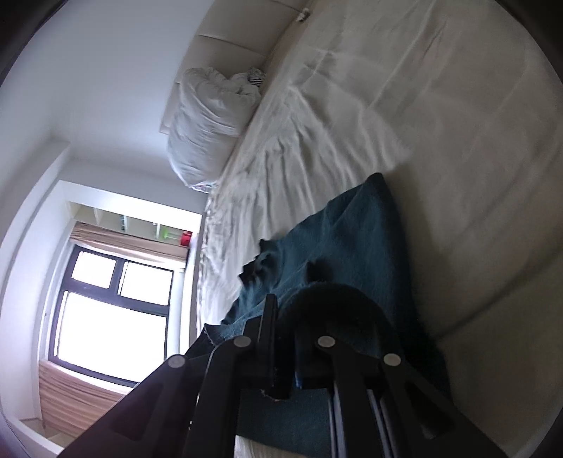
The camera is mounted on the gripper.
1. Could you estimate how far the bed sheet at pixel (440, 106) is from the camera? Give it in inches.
4.8 in or so.
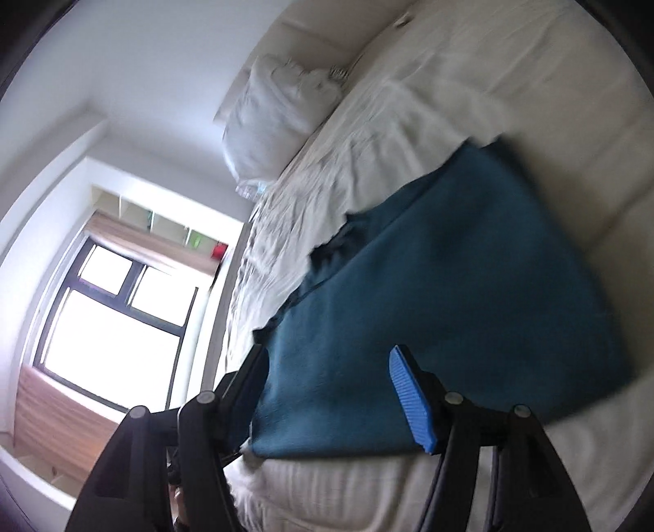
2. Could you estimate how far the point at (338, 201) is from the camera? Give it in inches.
17.4 in or so.
